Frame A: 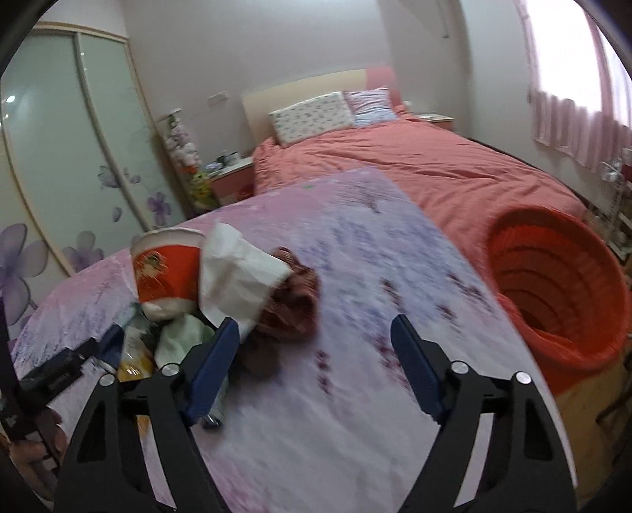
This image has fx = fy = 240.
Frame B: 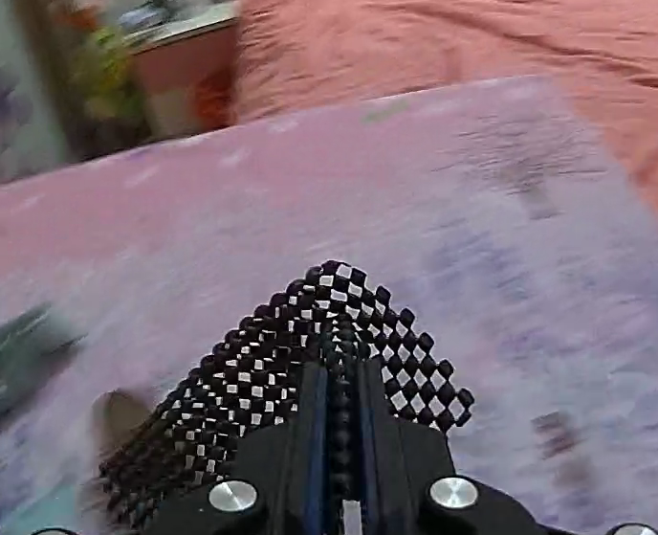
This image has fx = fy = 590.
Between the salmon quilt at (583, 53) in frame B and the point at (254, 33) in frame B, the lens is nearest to the salmon quilt at (583, 53) in frame B.
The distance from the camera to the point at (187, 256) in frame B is 13.7 inches.
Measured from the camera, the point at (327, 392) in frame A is 6.7 inches away.
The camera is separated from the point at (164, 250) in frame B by 14.2 inches.
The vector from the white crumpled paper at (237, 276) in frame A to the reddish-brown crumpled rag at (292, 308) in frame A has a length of 2.3 inches.
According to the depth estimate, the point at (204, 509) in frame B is 3.0 inches from the camera.
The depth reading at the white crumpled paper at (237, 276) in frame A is 8.1 inches.
